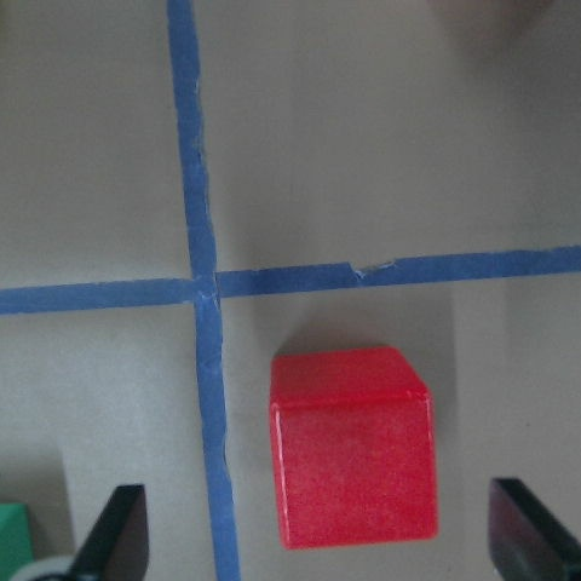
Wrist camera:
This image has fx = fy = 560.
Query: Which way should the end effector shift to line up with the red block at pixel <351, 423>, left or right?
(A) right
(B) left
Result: A
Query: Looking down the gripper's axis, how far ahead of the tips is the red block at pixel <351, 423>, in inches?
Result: 0.4 inches
